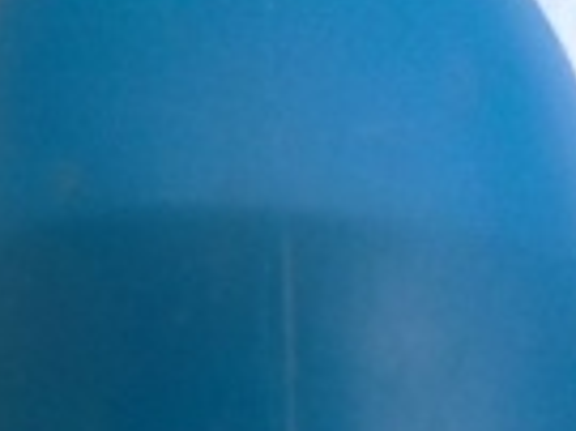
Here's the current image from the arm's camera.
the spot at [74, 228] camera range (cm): 6.7
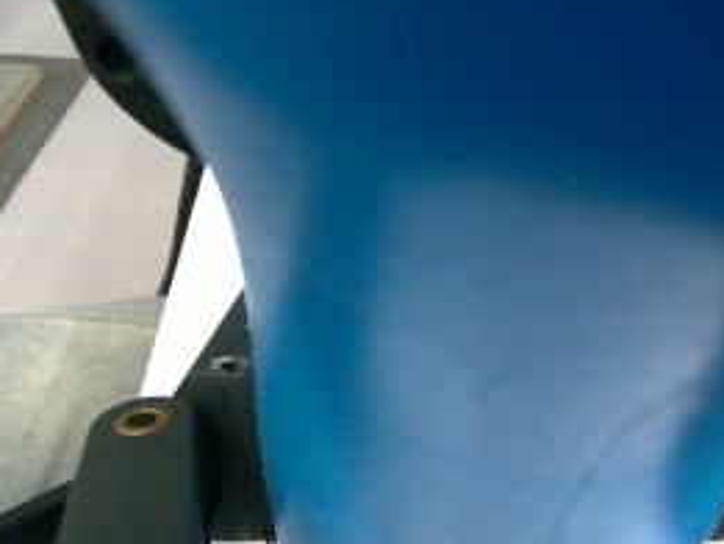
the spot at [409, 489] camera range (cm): 6.4
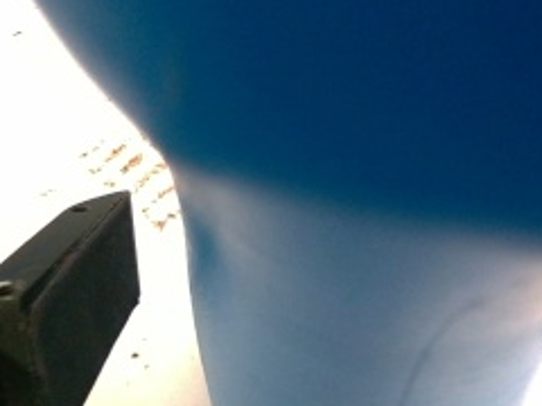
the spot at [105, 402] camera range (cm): 14.9
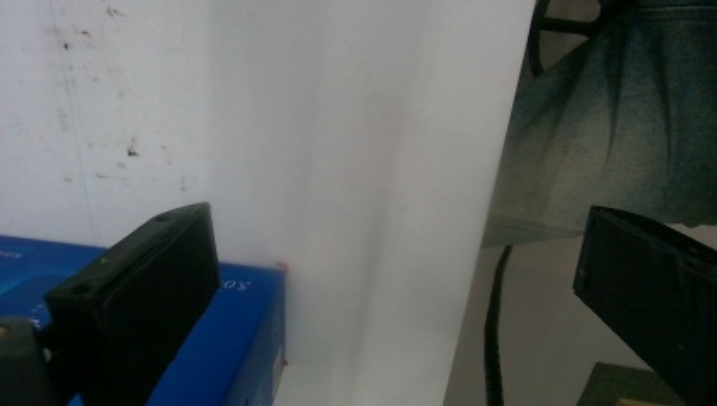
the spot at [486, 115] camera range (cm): 23.8
